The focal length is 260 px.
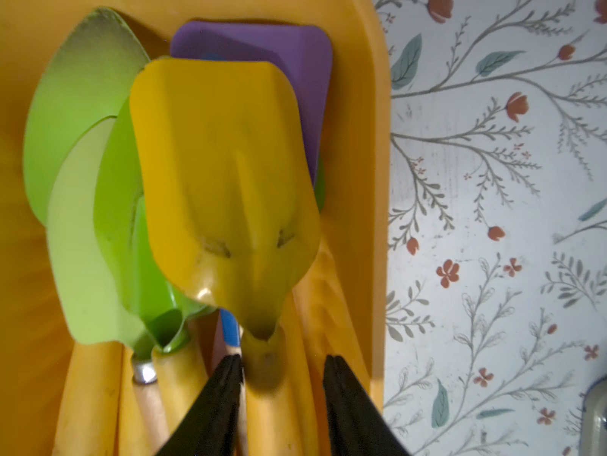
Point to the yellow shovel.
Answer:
[224, 178]

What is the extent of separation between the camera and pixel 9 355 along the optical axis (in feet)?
0.339

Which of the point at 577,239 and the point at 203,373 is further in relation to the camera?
the point at 577,239

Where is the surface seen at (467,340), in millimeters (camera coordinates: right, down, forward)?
(113, 73, 187)

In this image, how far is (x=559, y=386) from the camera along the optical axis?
203 mm

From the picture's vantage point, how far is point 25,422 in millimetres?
109

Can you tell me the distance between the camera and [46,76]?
9.9cm

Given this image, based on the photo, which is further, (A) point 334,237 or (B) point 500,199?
(B) point 500,199

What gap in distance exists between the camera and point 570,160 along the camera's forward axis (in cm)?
17.9

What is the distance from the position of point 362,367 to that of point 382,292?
33 millimetres

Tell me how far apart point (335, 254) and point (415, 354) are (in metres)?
0.106

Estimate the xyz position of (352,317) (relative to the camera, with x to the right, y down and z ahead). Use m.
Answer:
(0.021, 0.036, 0.113)

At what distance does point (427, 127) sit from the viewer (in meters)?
0.160

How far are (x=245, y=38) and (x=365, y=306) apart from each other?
109 millimetres

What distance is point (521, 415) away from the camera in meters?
0.203

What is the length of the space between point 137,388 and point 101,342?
0.029 meters

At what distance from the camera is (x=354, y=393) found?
0.077 m

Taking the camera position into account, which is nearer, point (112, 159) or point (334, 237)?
point (112, 159)
